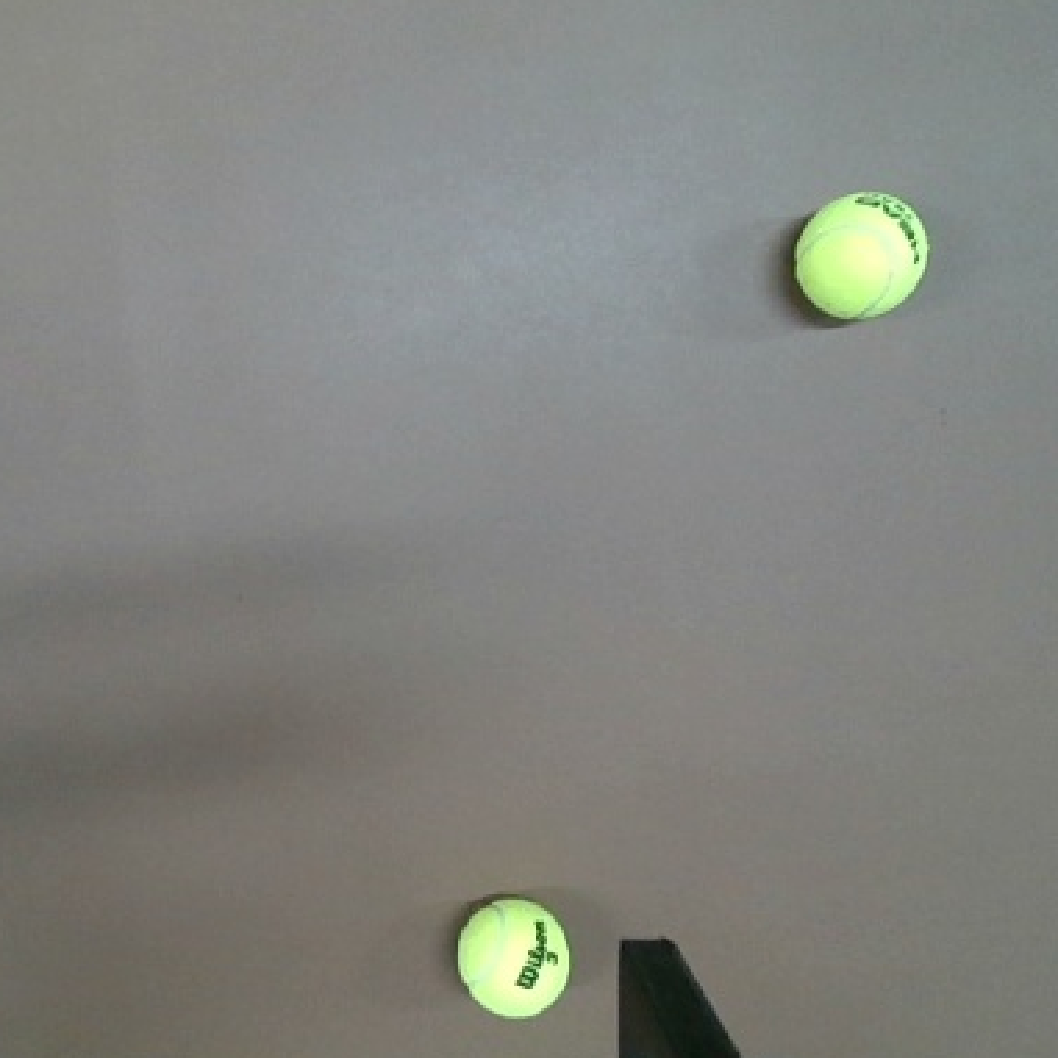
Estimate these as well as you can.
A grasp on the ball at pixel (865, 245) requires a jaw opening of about 6.9 centimetres.
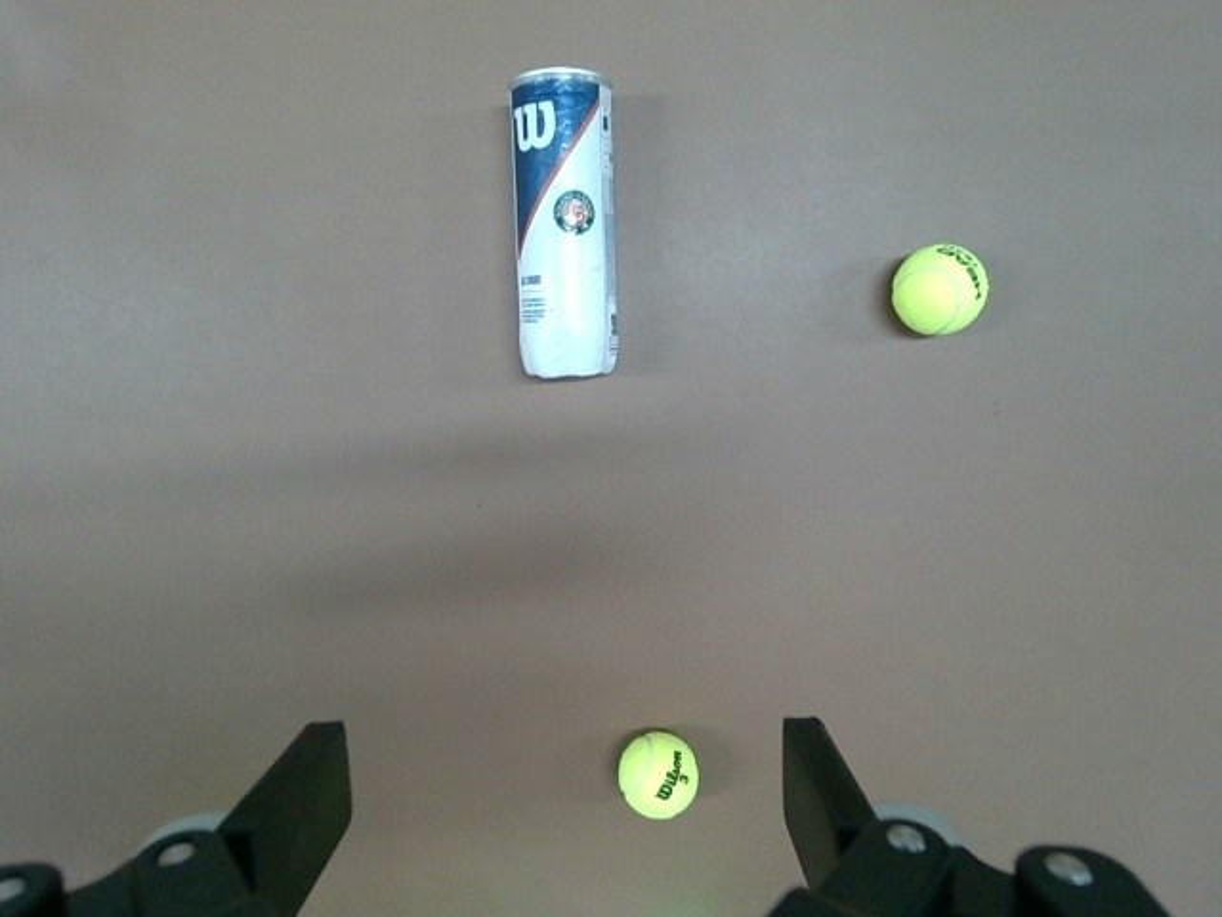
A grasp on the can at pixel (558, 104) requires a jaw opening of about 6.8 centimetres.
